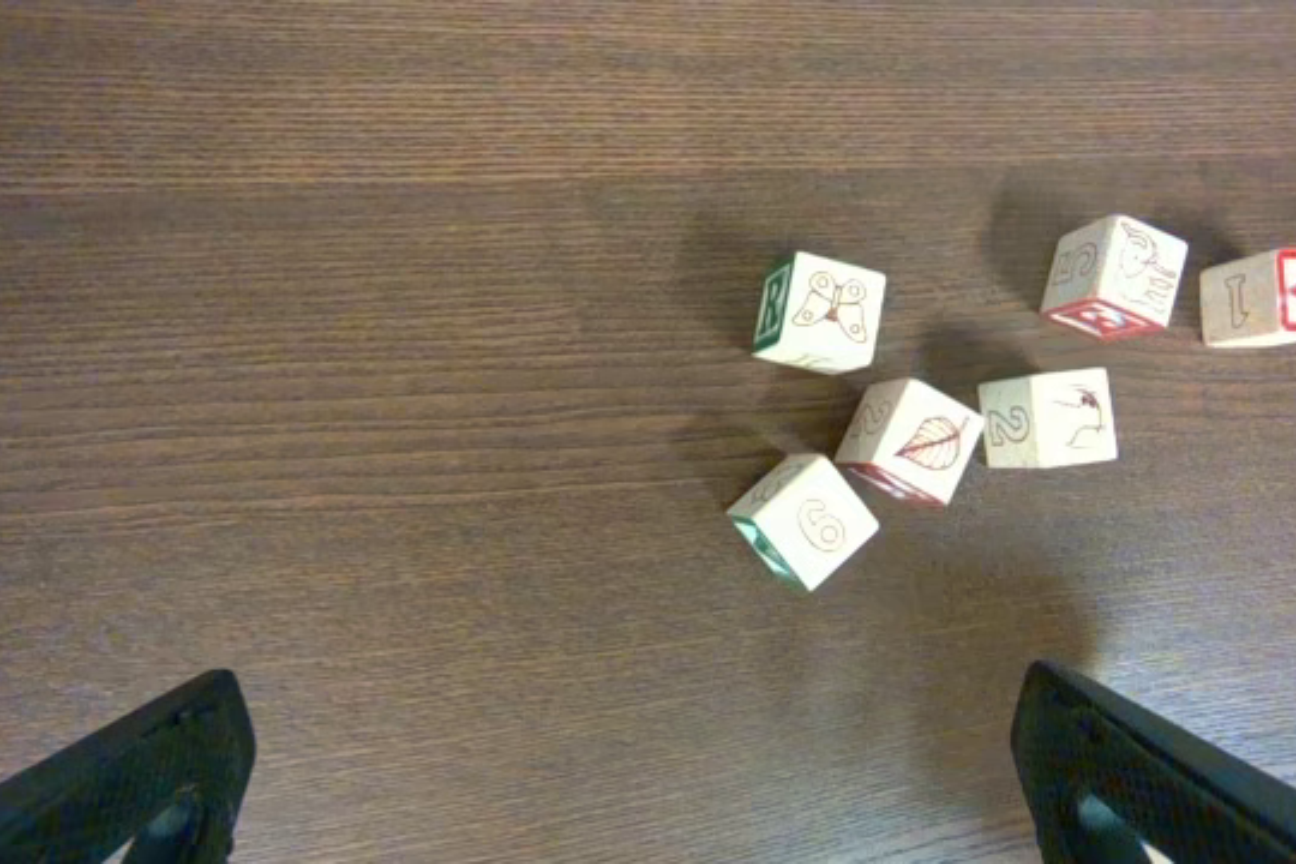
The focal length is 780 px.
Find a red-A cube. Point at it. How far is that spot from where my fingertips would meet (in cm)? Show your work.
Where the fingertips would meet: at (630, 710), depth ≈ 9.5 cm
Red-A cube: at (1278, 294), depth ≈ 27.0 cm
Ahead = object depth − fingertip depth = 27.0 − 9.5 = 17.5 cm
Right of the fingertips ≈ 22.5 cm
Down from the fingertips ≈ -8.3 cm
Distance = √(ahead² + right² + down²) = √(17.5² + 22.5² + (-8.3)²) = 29.7 cm
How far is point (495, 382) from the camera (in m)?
0.254
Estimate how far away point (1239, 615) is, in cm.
29.6
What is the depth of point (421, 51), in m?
0.256
